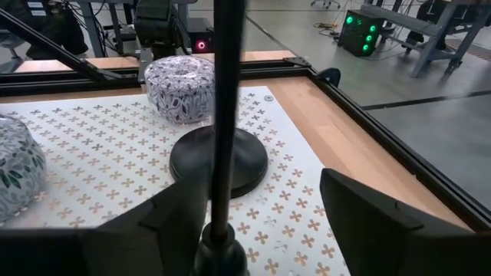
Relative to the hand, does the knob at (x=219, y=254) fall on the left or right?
left
